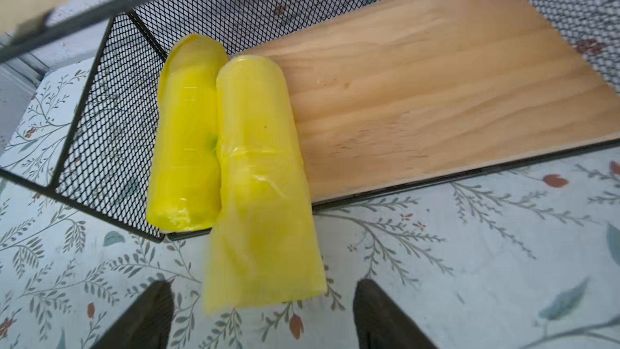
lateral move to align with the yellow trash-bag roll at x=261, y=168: 0.4 centimeters left.
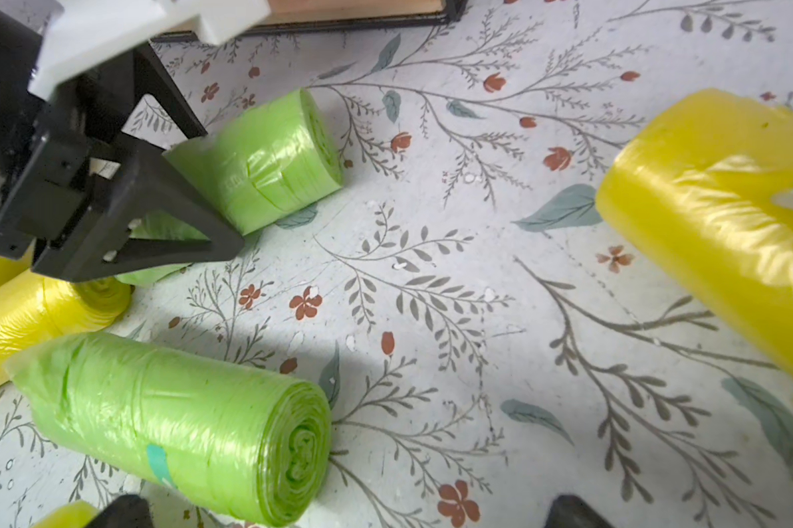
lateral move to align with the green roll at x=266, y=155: 4.0 centimeters left.
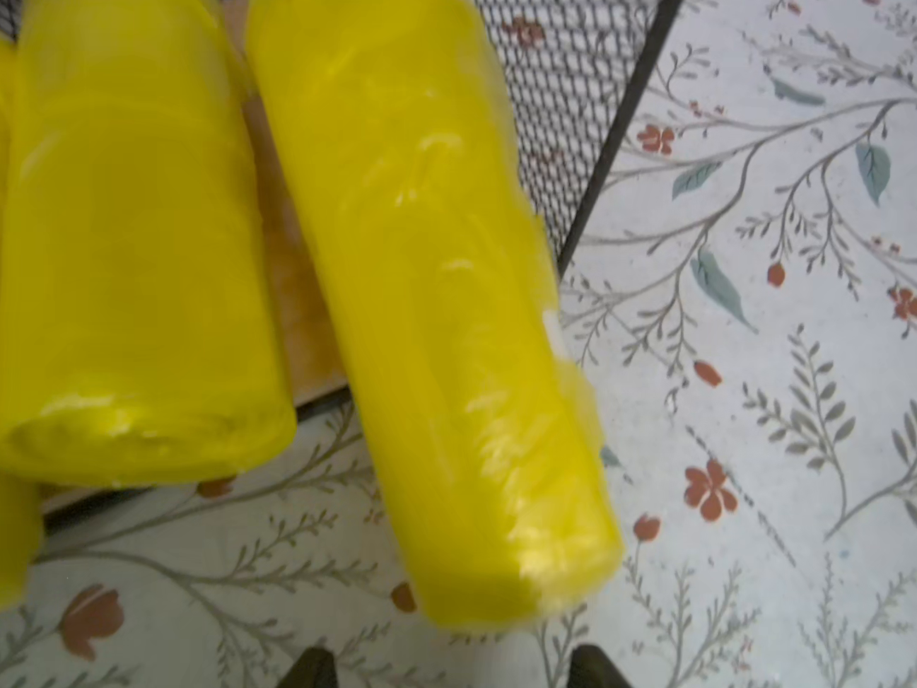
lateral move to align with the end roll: 0.4 centimeters left.
